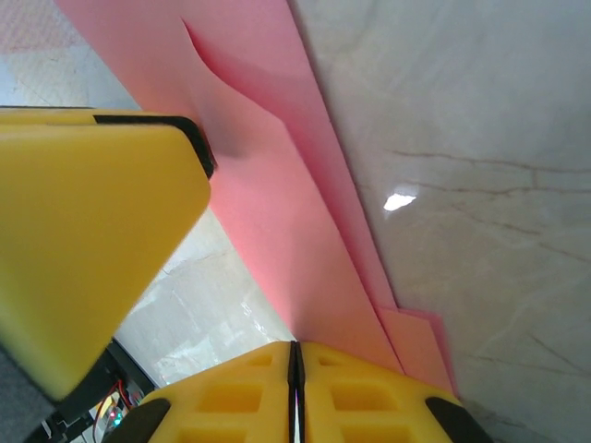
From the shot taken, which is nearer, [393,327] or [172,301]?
[393,327]

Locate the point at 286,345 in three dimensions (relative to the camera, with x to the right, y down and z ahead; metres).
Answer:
(-0.001, 0.029, 0.085)

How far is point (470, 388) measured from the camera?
0.202 feet

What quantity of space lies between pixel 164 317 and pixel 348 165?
15.7cm

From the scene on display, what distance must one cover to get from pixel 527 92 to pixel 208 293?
112 millimetres

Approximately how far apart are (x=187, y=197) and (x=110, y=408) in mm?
412

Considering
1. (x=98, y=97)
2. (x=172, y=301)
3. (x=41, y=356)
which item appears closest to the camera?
(x=41, y=356)

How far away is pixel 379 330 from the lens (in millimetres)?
70

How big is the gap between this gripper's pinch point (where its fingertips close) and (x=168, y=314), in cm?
10.4

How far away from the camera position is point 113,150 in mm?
51

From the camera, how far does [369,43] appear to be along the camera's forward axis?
0.158 ft

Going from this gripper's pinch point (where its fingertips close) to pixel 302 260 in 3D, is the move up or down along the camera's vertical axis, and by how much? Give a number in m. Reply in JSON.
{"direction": "up", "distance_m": 0.027}

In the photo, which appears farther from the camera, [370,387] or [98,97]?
[98,97]

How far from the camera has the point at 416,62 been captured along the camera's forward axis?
0.148 feet

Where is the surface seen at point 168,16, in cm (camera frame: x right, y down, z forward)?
(-2.5, -4.2, 7.3)

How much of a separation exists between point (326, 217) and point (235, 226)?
32mm

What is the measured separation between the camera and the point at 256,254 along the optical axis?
89 mm

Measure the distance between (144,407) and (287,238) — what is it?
0.04 metres

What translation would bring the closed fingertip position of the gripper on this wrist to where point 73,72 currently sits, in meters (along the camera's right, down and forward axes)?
(-0.080, -0.089, 0.036)

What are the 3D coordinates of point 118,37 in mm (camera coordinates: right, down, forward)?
(-44, -48, 93)

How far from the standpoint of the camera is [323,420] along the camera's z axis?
5.6cm

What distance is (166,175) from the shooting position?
5.8 centimetres

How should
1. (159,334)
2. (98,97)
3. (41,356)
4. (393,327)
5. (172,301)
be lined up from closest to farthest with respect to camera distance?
(41,356)
(393,327)
(98,97)
(172,301)
(159,334)

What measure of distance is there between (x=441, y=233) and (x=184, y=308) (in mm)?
128

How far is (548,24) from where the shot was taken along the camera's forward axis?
0.04 m

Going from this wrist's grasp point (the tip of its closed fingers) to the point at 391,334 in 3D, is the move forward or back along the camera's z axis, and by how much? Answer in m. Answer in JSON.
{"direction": "back", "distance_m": 0.024}
